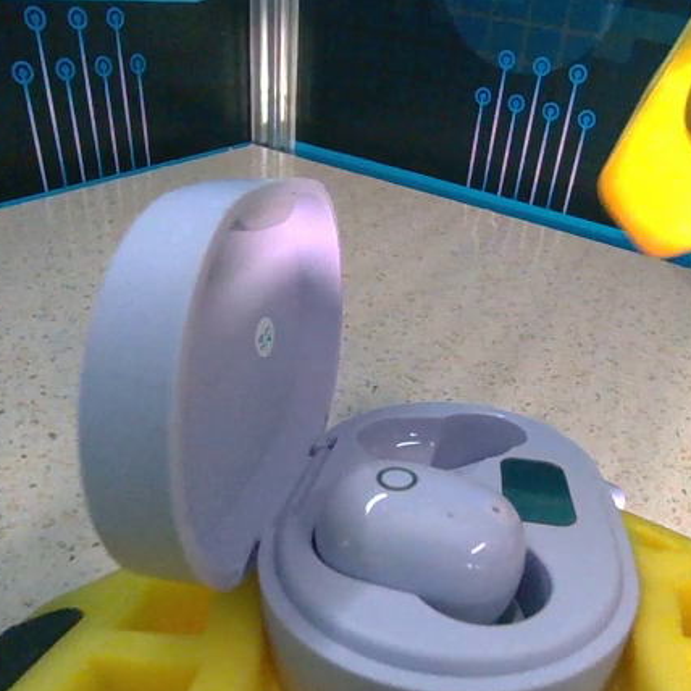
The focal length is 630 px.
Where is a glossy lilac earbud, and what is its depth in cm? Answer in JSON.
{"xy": [417, 530], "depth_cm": 5.8}
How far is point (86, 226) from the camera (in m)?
0.46
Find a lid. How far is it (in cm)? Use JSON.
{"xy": [212, 349], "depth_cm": 6.2}
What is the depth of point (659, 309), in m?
0.46
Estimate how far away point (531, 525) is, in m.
0.07
